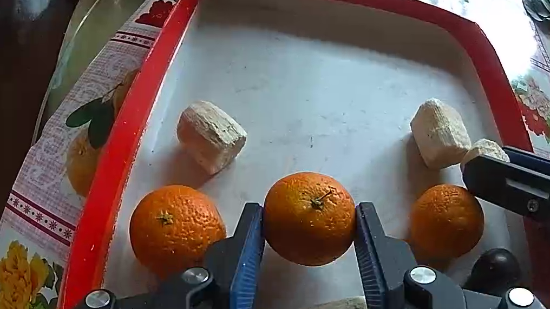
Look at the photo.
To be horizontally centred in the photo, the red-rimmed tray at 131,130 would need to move right.
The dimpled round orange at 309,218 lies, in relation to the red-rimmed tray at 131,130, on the right side of it in the image.
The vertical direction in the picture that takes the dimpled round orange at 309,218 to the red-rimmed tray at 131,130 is up.
